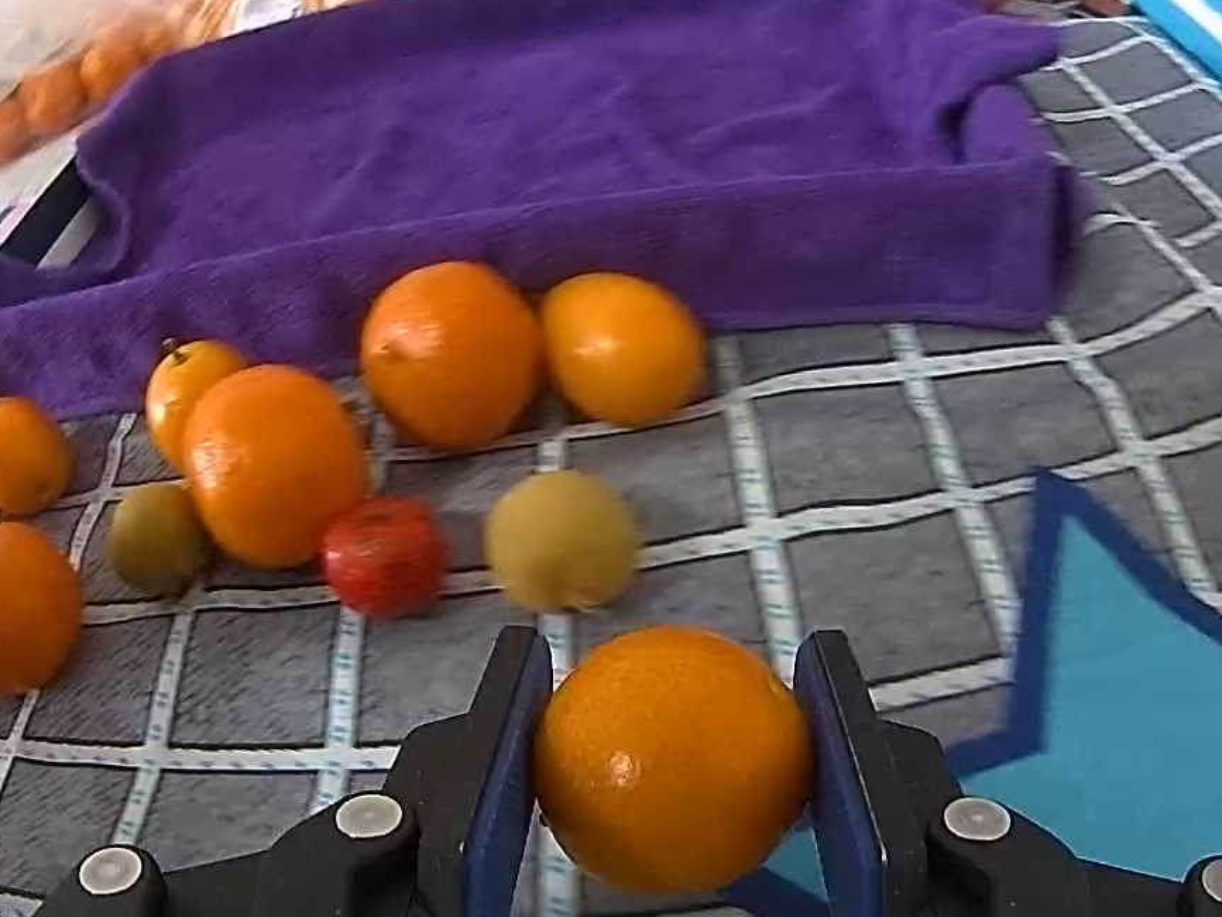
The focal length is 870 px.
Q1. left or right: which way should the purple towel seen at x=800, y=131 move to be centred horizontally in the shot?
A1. Left

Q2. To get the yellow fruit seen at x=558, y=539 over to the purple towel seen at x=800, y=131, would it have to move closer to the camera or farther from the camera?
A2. Farther

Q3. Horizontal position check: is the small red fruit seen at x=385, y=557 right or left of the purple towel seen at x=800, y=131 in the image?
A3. Left

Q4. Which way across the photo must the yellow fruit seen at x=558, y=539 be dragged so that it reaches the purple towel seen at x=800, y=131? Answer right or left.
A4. Right

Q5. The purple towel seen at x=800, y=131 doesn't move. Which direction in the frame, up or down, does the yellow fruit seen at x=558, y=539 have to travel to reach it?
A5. Up

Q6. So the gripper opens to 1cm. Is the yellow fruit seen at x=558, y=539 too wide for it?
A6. Yes

